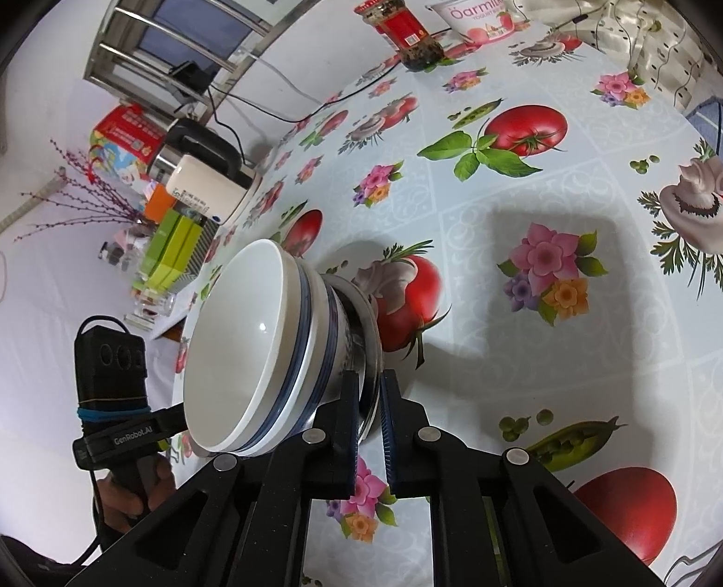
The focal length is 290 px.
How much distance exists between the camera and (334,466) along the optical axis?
6.6cm

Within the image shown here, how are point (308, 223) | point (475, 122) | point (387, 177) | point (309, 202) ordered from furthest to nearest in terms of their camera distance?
point (309, 202), point (308, 223), point (387, 177), point (475, 122)

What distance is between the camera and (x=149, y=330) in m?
1.010

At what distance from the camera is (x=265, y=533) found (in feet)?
0.128

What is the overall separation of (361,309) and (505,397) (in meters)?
0.083

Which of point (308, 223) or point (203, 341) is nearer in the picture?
point (203, 341)

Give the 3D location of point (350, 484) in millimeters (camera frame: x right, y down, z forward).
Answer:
(-3, 48, 60)

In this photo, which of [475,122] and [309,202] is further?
[309,202]

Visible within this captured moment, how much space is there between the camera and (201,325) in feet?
0.546

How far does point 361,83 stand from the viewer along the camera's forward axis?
443mm

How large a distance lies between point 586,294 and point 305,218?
0.286 m

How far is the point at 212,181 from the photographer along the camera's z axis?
1.597ft

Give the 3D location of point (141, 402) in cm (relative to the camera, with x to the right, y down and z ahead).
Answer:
(-20.5, 9.9, 19.3)

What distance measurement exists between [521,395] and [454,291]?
7.0 cm

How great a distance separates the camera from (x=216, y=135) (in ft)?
1.381

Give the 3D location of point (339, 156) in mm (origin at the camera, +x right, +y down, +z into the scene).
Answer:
(-29, -176, 337)

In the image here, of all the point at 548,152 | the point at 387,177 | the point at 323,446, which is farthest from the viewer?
the point at 387,177

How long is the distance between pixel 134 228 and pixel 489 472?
4.246 feet

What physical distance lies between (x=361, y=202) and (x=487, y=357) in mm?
183

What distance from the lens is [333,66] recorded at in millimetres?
519

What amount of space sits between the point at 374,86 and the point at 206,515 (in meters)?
0.537

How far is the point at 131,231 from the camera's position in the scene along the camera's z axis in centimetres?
86.1

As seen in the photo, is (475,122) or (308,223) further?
(308,223)
